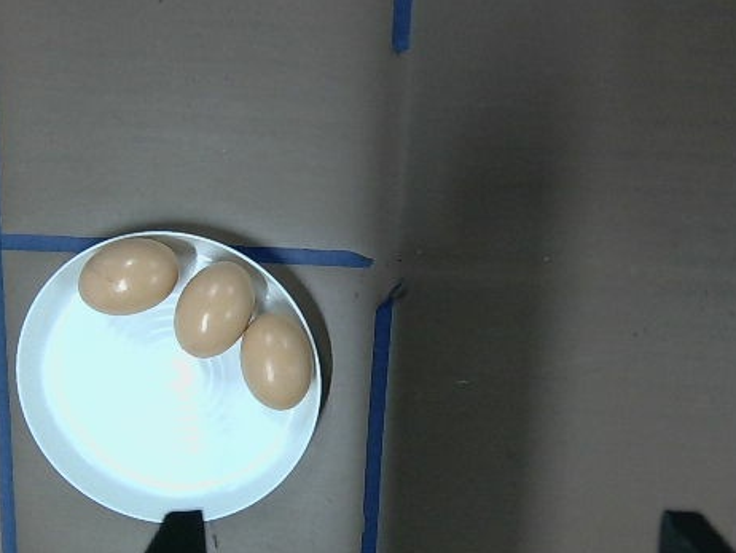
Find the distance between the spot at 470,451 and the camera. roughly 46.0 centimetres
Estimate depth: the spot at 548,133. roughly 42.1 centimetres
Give an estimate of the distance between the spot at 470,451 and the spot at 113,161. roughly 27.8 centimetres
